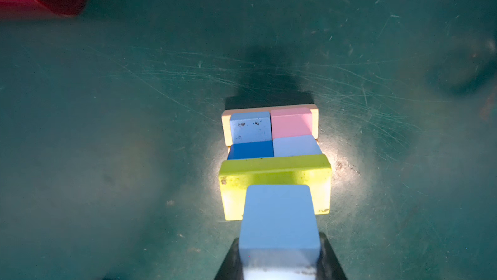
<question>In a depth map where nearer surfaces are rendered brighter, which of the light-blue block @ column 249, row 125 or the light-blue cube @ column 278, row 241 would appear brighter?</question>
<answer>The light-blue cube.</answer>
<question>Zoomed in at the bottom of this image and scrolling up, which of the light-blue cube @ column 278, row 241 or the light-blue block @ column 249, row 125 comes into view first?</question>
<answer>The light-blue cube.</answer>
